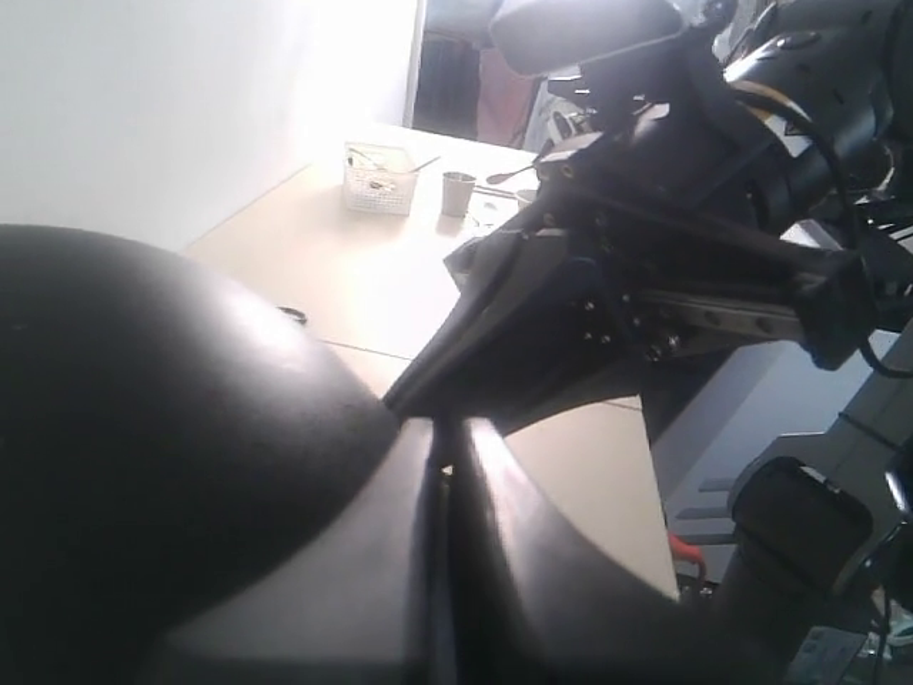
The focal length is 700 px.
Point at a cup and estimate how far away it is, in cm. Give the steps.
Location: (457, 191)
Opposite edges: (456, 219), (459, 172)
Size in pixels = √((459 - 456)² + (219 - 172)²) = 47 px
Real size ≈ 8.5 cm
Depth = focal length · real size / size in pixels = 700 · 8.5 / 47 = 126.6 cm
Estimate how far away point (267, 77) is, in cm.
110.9
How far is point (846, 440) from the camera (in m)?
0.587
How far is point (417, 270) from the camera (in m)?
1.037
